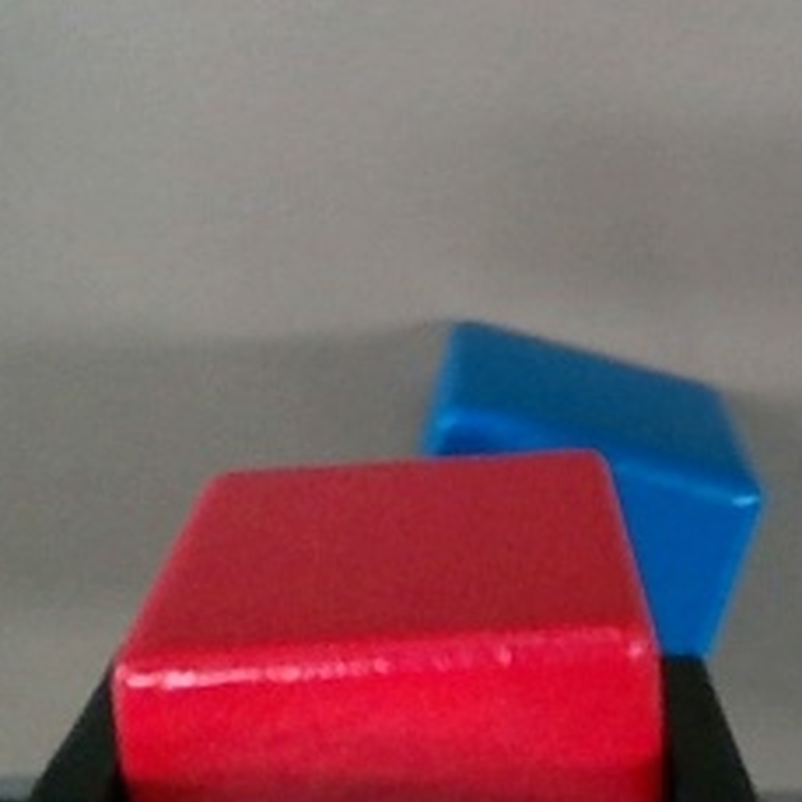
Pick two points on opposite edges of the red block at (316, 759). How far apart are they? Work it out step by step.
True size ≈ 5.0 cm
Opposite edges: (124, 759), (660, 759)
Apparent size = 660 − 124 = 536 px
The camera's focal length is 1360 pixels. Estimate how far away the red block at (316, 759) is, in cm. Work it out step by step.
Depth = focal length × true size ÷ apparent size = 1360 × 5.0 ÷ 536 = 12.7 cm
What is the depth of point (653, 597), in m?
0.203
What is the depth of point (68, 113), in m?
0.238
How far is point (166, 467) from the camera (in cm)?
25.1
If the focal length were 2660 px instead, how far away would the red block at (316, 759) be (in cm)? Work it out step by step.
Depth = focal length × true size ÷ apparent size = 2660 × 5.0 ÷ 536 = 24.8 cm
